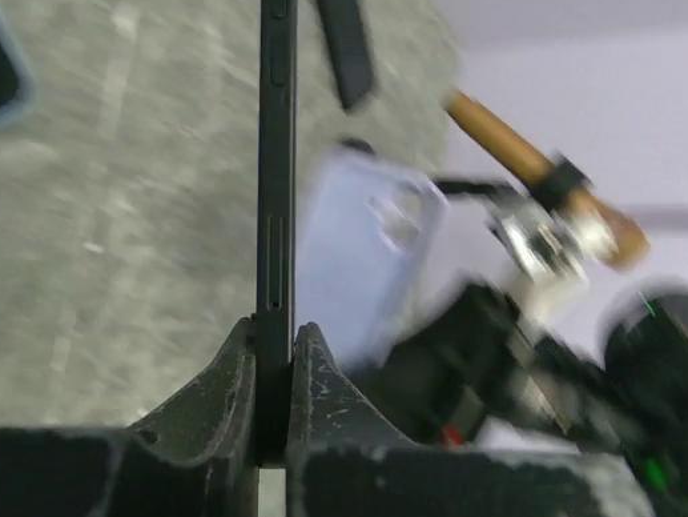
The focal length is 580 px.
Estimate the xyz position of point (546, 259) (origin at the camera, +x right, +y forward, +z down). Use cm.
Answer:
(11.4, 33.3, 0.0)

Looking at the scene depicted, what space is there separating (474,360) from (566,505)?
0.314 meters

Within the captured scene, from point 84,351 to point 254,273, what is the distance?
18.9 cm

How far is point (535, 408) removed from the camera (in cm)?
34.6

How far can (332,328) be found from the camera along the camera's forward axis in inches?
14.26

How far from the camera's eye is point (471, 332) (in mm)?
337

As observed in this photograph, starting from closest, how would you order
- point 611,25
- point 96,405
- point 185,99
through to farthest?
point 96,405
point 185,99
point 611,25

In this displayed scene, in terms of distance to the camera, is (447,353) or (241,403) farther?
(447,353)

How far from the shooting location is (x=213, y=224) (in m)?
0.495

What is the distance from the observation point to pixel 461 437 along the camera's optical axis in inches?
13.63

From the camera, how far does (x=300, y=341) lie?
0.122 meters

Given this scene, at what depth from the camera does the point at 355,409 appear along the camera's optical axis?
88 mm

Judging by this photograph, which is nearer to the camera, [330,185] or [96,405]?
[330,185]

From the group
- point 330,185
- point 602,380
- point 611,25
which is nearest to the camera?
point 330,185

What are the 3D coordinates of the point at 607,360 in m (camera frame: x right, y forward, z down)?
(0.160, 0.358, 0.062)

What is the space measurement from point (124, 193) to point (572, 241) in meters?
0.303

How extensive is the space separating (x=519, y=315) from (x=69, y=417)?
1.006 ft

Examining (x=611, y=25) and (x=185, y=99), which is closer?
(x=185, y=99)

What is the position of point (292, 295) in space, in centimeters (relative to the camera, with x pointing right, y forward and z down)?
(-1.1, 11.5, 0.7)

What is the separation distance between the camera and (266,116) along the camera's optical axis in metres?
0.118

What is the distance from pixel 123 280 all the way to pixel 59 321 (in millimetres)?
58

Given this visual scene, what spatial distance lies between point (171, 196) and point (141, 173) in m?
0.033

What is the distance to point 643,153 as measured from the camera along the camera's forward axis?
820mm
